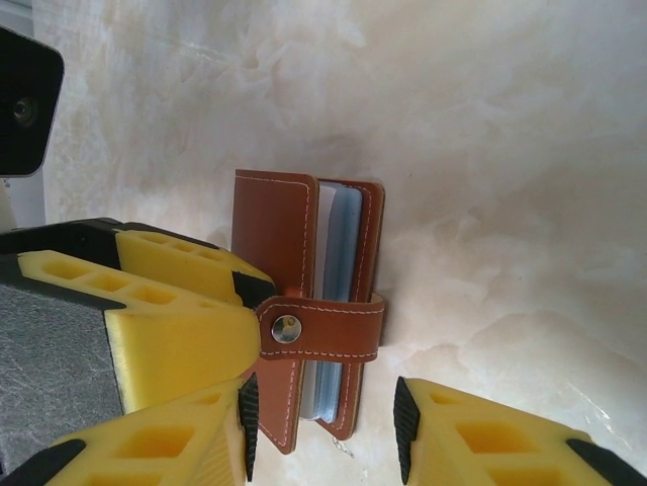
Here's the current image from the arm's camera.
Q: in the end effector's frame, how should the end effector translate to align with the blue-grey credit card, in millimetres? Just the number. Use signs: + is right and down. (+8, -25)
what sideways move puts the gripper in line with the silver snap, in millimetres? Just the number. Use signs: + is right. -12
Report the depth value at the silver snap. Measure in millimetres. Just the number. 129
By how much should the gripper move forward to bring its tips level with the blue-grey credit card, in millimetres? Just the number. 65
